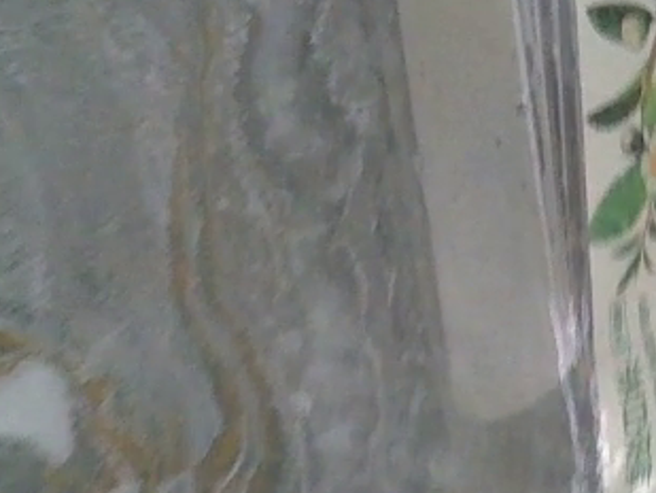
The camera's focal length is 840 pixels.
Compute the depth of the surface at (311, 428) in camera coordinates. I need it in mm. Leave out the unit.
194
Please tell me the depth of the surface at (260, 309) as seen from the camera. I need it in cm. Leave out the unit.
18.3
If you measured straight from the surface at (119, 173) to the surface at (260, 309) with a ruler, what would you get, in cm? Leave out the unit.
4.0
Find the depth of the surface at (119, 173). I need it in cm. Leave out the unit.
16.5
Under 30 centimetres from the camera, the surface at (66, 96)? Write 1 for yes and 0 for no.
1
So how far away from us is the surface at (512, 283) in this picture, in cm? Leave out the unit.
17.1
